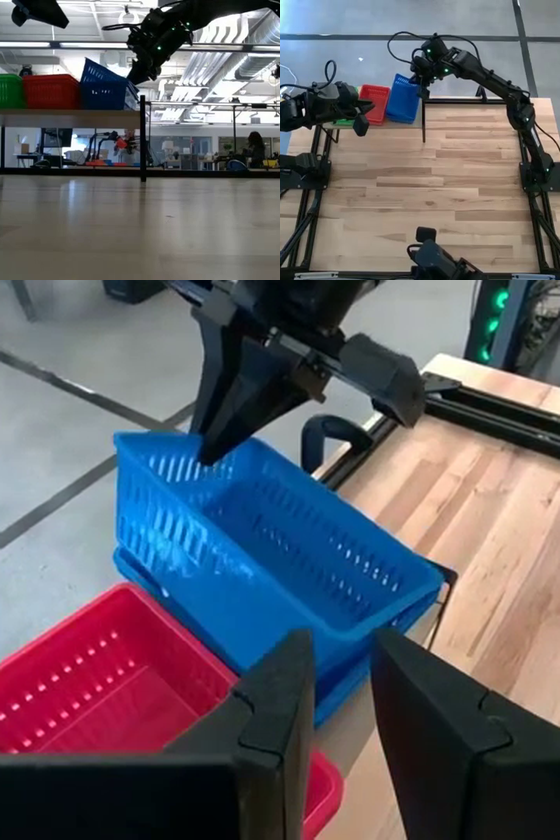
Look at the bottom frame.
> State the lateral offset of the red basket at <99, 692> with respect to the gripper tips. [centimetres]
13 to the left
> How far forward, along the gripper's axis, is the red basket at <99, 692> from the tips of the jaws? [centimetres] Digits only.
14
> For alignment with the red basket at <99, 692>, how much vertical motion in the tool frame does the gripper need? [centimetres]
11 down
